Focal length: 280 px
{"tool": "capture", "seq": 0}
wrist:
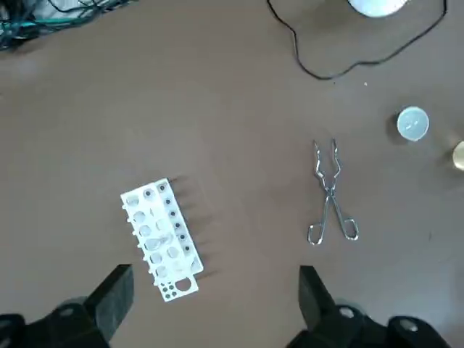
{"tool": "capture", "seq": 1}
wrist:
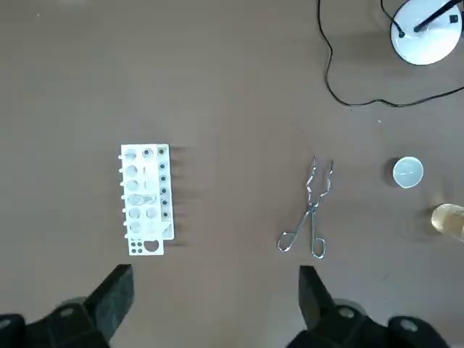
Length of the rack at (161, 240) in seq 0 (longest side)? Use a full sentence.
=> Based on the photo, the length of the rack at (161, 240) in seq 0 is estimated at 22.3 centimeters.
